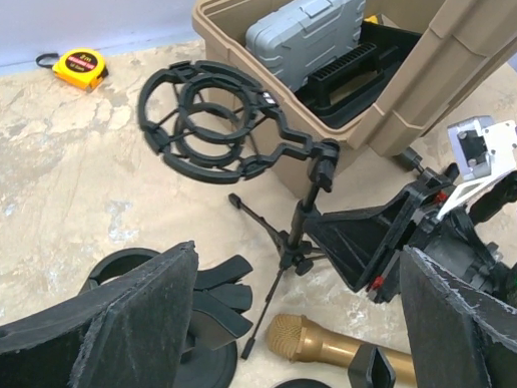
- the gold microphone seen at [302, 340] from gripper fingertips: 32.3 cm
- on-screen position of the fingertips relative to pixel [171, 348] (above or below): above
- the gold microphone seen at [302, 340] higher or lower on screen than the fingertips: lower
